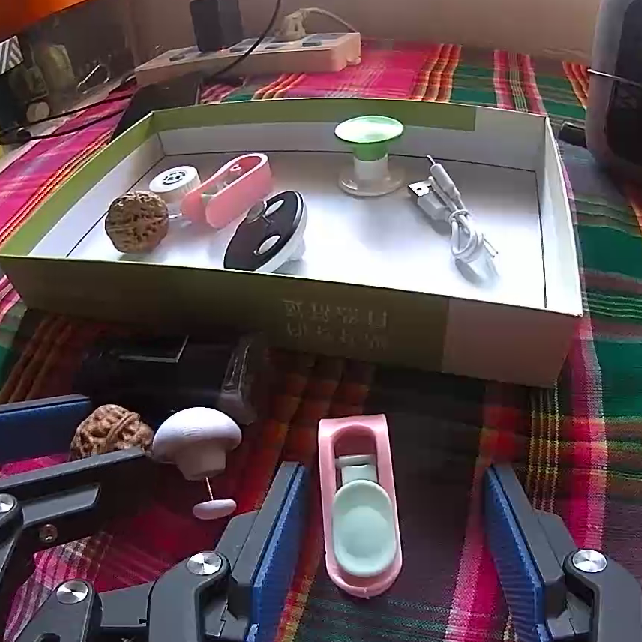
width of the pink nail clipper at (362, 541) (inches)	0.7
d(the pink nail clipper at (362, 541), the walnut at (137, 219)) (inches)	6.7
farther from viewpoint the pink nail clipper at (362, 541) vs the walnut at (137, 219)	walnut
